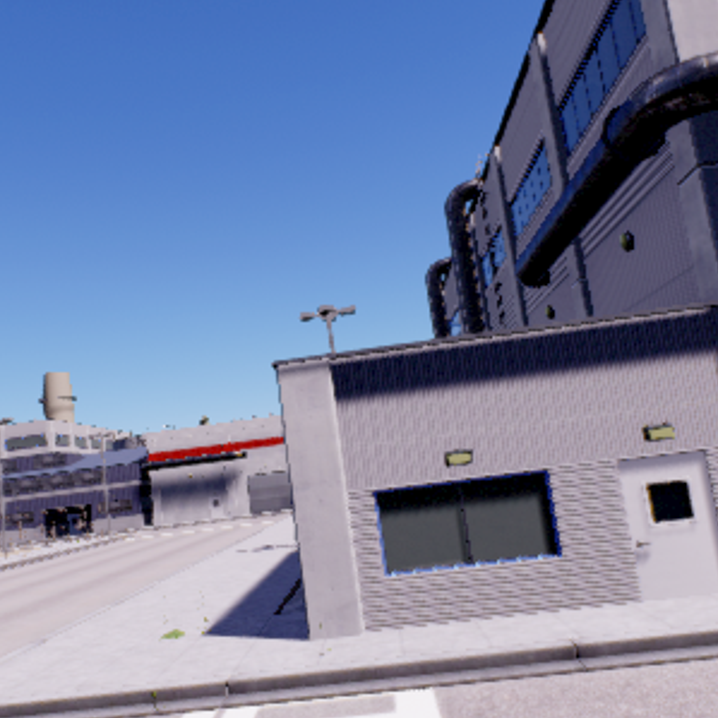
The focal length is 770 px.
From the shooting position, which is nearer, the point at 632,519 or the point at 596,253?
the point at 632,519

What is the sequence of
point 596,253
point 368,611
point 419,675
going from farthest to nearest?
point 596,253 > point 368,611 > point 419,675

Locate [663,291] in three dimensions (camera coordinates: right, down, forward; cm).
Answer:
(648, -141, 1719)

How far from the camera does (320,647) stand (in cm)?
1263

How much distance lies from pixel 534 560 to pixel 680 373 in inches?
165

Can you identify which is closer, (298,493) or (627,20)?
(298,493)

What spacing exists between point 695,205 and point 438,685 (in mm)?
9797

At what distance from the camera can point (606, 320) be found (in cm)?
1410

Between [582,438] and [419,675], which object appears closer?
[419,675]

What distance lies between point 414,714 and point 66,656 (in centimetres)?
794

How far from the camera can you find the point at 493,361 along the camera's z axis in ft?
46.4

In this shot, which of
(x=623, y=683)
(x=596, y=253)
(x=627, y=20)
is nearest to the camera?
(x=623, y=683)

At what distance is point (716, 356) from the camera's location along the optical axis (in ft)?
46.3

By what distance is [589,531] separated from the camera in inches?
539

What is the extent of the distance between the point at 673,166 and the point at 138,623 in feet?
49.5

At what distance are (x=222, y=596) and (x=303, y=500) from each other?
7994mm

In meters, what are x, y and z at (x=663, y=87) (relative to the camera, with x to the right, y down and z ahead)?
(5.27, -4.72, 14.07)

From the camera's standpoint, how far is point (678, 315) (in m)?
14.2

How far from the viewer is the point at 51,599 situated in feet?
87.0

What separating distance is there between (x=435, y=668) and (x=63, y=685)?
5906 millimetres

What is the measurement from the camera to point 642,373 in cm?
1409

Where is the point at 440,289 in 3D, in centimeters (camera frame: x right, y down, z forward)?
(512, -444, 5080)

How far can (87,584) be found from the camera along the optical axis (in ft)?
99.1
